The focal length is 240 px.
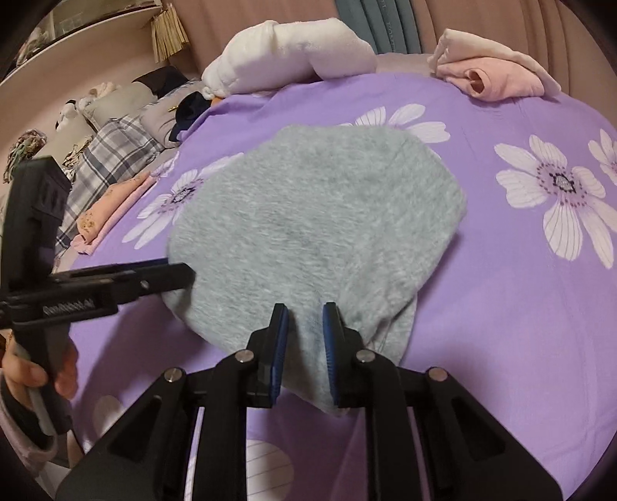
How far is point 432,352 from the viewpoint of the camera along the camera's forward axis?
107 mm

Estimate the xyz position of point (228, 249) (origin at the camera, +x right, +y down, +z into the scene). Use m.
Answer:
(-0.055, -0.002, 0.153)

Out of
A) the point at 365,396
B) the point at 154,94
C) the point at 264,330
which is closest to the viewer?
the point at 365,396

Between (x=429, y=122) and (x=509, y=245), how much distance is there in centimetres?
26.9

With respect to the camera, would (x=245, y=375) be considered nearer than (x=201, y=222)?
Yes

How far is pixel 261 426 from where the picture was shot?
106 mm

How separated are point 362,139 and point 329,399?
0.172m

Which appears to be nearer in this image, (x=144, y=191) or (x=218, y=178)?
(x=218, y=178)

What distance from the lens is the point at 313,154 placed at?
17.4cm

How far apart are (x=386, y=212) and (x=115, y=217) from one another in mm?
565

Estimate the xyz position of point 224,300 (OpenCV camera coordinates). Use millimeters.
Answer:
(-54, 31, 141)

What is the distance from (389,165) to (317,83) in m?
0.429

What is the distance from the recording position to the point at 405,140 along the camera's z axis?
0.483ft

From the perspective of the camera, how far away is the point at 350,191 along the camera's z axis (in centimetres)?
15.1

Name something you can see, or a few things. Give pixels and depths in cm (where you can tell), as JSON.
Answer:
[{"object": "grey garment", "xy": [316, 215], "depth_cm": 14.9}, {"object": "bedspread", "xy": [501, 308], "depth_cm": 10.5}, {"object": "rolled pink garment", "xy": [497, 78]}, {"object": "white plush pillow", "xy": [289, 56], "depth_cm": 38.4}, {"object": "plaid cloth", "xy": [112, 154]}]

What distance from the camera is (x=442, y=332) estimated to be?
0.368 ft

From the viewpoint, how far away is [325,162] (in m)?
0.167

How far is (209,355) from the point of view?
0.481 feet
